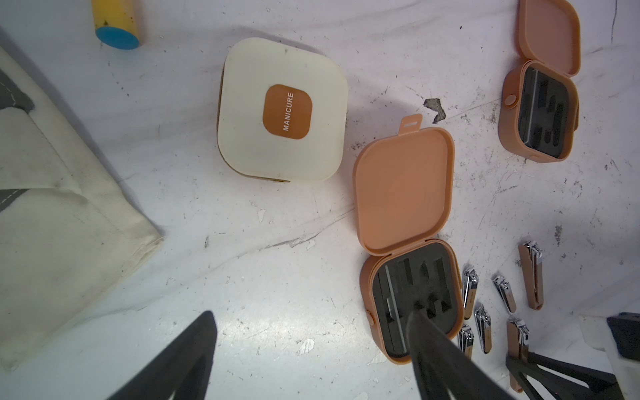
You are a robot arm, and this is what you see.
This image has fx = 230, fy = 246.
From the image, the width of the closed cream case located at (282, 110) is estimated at 11 centimeters.
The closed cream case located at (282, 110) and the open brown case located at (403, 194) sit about 14 centimeters from each other.
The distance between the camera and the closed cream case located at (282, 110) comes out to 19 centimeters.
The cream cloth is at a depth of 17 centimeters.
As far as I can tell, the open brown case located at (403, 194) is 22 centimeters from the camera.
